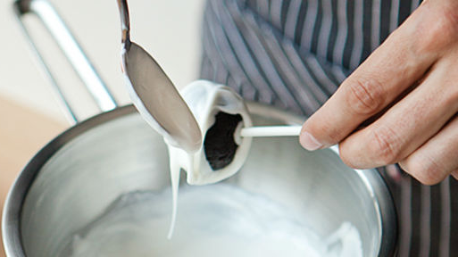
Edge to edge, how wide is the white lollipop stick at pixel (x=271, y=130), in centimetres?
0.4 centimetres
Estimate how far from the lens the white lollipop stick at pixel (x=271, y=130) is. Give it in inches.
17.8 inches
